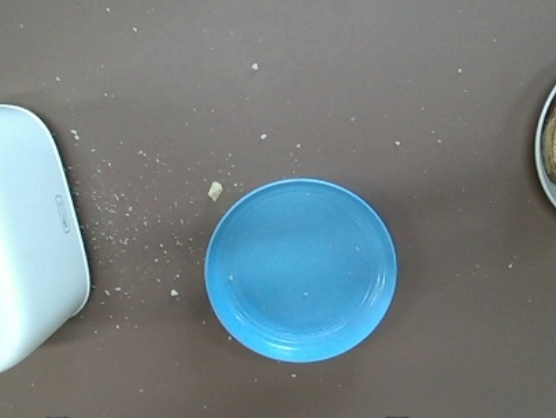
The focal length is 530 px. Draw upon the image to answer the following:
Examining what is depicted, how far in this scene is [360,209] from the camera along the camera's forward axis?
1.767ft

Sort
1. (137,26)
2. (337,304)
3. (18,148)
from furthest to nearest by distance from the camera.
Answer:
(337,304) > (137,26) > (18,148)

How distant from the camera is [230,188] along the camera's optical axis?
1.819ft

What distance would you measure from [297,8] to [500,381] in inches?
18.02

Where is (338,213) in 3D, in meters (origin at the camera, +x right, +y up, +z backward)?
(0.062, -0.005, -0.546)

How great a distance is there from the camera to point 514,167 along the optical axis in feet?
1.809

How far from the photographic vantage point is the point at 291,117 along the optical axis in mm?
542

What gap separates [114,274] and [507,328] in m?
0.434

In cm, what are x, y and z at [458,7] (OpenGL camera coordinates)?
(17.4, 19.5, -52.4)

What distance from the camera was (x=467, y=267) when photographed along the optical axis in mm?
571

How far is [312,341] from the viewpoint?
571 millimetres

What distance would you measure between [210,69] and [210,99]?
0.029m

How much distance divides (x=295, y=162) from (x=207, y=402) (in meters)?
0.290

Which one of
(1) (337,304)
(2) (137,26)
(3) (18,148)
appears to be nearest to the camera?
(3) (18,148)

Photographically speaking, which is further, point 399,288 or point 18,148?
point 399,288

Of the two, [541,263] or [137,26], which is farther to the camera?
[541,263]

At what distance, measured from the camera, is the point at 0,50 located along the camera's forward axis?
528 millimetres

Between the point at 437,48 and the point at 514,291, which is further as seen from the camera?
the point at 514,291

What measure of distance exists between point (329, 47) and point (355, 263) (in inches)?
8.68

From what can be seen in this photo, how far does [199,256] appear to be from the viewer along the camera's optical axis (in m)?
0.567

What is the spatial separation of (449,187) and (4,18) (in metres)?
0.480

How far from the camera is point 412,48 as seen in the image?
1.739 feet

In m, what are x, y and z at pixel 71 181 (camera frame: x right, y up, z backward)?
(-0.217, 0.029, -0.551)
